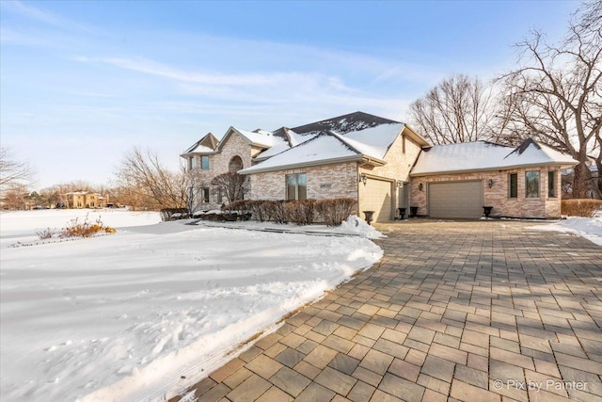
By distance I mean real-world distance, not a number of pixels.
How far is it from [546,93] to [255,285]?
1005 inches

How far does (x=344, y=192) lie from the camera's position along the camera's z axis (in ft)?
35.3

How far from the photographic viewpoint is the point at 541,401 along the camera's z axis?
4.98 ft

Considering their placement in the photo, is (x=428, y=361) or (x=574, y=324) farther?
(x=574, y=324)

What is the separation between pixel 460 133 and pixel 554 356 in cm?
2829

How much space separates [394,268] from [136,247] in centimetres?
682

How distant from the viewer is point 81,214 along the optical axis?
27.4 m

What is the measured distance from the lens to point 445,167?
14148 mm

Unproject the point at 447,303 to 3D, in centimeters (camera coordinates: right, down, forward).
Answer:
(176, 123, 296)

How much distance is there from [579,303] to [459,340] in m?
1.96

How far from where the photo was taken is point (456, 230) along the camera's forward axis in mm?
8953

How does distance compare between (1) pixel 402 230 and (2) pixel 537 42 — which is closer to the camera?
(1) pixel 402 230

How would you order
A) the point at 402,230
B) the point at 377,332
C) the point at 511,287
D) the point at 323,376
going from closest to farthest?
the point at 323,376, the point at 377,332, the point at 511,287, the point at 402,230

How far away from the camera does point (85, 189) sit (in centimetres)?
7025

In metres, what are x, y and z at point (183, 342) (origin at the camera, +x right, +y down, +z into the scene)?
(-1.00, 1.21, 2.11)

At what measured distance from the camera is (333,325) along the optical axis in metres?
2.51

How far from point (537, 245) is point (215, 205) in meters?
19.2

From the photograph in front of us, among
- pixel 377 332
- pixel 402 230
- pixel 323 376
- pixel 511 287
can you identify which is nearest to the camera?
pixel 323 376

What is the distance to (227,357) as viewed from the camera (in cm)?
202

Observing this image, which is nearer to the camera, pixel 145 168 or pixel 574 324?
pixel 574 324

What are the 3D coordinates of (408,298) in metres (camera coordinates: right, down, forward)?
(1.36, 1.24, 3.11)

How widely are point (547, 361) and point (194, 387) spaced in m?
2.62

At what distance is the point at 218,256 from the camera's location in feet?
17.6
